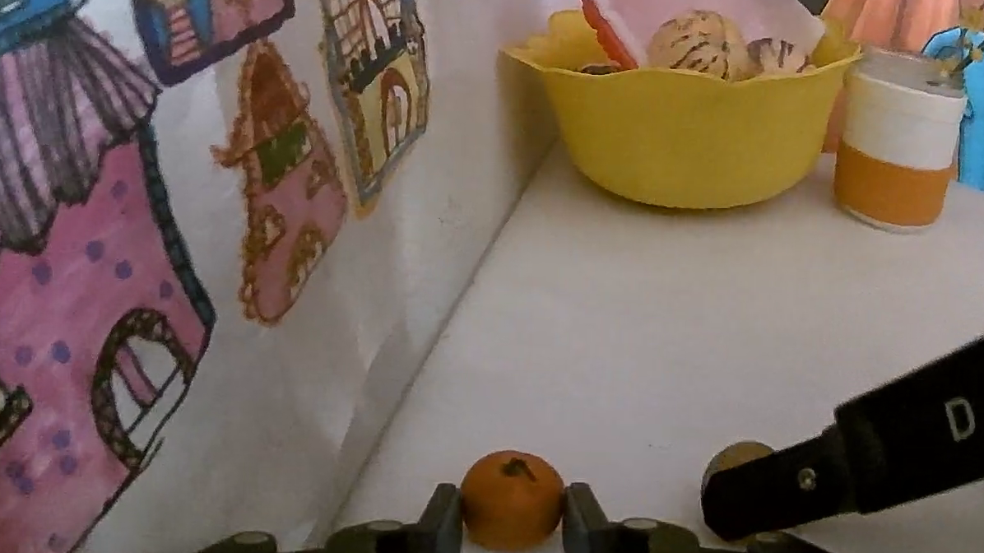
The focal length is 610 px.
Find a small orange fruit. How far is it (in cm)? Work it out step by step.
Position in the image: (512, 494)
Endpoints: (512, 451), (512, 550)
Size in pixels = 550 - 451 = 99 px
Physical size: about 2.6 cm
Depth = focal length * physical size / size in pixels = 610 * 2.6 / 99 = 16.0 cm
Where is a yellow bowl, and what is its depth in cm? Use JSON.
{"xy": [668, 138], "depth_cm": 28.8}
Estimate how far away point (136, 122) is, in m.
0.080
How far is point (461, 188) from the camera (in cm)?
26.9
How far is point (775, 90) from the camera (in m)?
0.252
